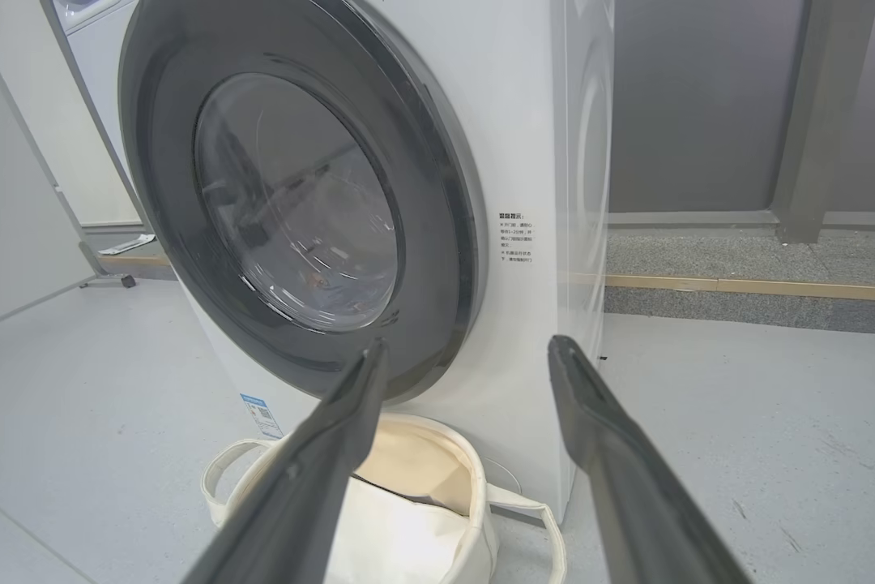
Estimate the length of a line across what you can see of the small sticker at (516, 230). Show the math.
Real span ~ 4.9 cm
Edges: (516, 212), (516, 264)
Span in pixels = 264 - 212 = 52 px
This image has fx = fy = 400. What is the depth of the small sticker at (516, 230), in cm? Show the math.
Distance = focal length * real span / span in pixels = 400 * 4.9 / 52 = 37.7 cm
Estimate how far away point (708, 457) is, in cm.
67.0
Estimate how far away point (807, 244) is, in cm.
106.5
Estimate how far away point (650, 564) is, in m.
0.060
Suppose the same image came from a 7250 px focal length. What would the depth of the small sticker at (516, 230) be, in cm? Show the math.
Distance = focal length * real span / span in pixels = 7250 * 4.9 / 52 = 683.2 cm
